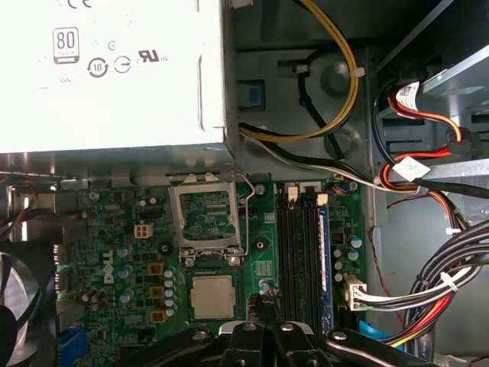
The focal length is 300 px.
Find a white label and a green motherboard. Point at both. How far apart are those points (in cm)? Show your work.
White label: pixel (409, 168), depth ~ 16.4 cm
Green motherboard: pixel (143, 292), depth ~ 23.9 cm
Offset in the image plane ~ 19.4 cm
Depth offset = 23.9 - 16.4 = 7.5 cm
Total distance = sqrt(offset in the image plane**2 + depth offset**2) = sqrt(19.4**2 + 7.5**2) = 20.8 cm
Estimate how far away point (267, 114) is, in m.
0.25
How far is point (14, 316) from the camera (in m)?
0.16
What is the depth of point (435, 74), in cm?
16.5
